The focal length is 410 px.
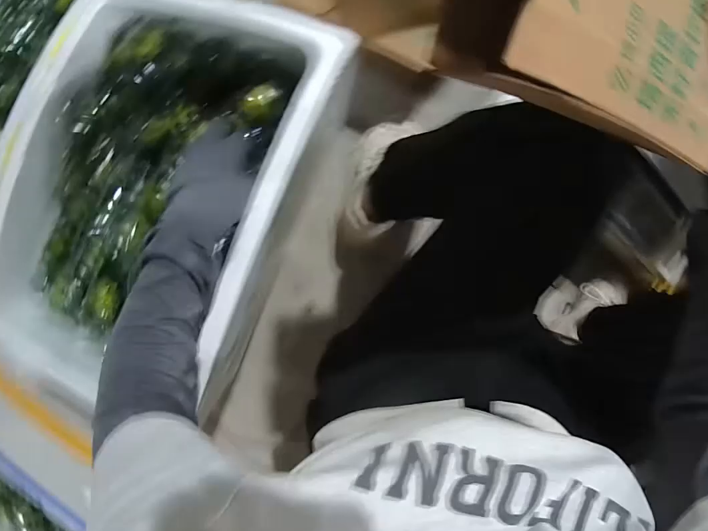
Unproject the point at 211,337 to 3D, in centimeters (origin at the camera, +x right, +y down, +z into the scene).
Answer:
(-14.7, 7.0, 40.0)

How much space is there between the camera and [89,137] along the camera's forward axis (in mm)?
466

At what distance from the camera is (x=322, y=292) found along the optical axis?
2.299 ft

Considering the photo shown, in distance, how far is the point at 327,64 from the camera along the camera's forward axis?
39.8 centimetres

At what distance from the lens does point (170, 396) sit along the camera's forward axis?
12.53 inches

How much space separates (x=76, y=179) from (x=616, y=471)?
67.7 centimetres

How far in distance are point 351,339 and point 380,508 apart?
0.256 m

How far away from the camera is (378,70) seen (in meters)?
0.641

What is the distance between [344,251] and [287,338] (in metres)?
0.178

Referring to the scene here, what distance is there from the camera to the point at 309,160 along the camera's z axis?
0.683m

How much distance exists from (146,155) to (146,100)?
0.075 meters

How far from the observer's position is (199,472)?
0.188 meters

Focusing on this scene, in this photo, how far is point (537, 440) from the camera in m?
0.215

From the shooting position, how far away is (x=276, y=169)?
40.1cm

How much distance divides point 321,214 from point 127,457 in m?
0.537

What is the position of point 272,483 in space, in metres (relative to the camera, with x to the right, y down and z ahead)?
(-0.042, 0.107, 0.181)

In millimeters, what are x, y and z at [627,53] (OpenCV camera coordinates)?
(129, -110, 148)
